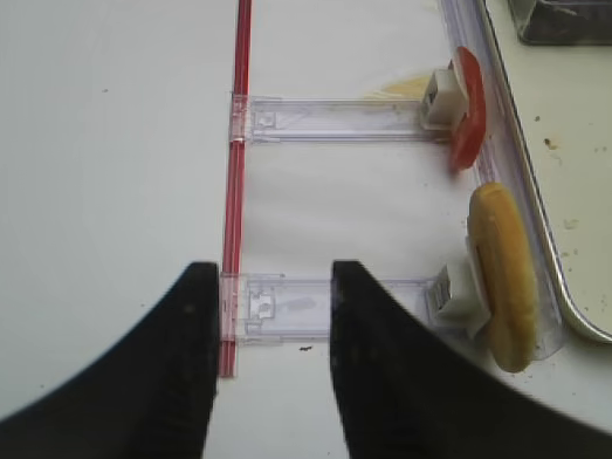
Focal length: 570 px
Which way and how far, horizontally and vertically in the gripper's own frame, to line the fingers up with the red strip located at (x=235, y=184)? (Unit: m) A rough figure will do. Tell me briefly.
Go 0.02 m to the left and 0.08 m down.

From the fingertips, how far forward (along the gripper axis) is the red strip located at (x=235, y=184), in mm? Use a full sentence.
Counting only the direction the gripper points, the red strip located at (x=235, y=184) is ahead of the jaw tips by 245 mm.

